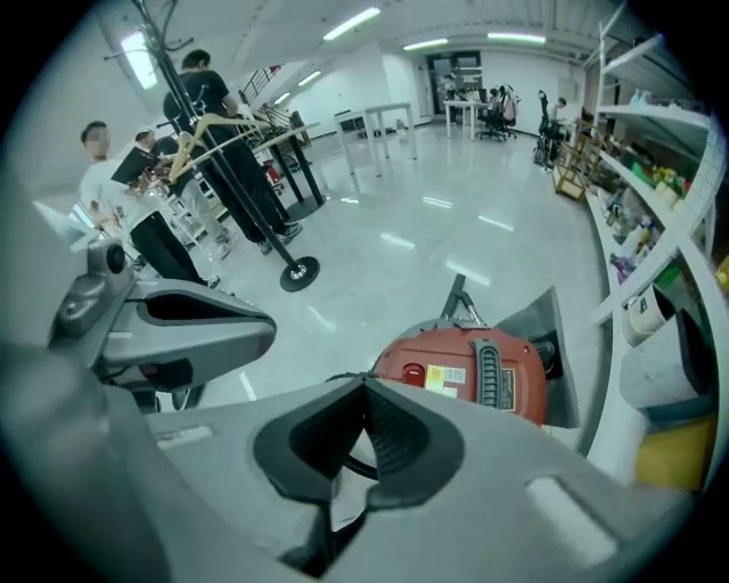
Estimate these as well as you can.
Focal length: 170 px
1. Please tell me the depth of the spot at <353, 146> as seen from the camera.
That's 134.5 in.
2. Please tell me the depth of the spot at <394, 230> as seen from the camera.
That's 43.6 in.
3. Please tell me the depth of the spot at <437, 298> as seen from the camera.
That's 29.5 in.
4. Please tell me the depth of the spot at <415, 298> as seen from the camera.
That's 30.7 in.
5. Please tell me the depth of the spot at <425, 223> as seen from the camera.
That's 42.4 in.
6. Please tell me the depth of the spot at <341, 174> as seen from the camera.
That's 83.6 in.
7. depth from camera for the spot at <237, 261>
Somewhere near 56.9 in.
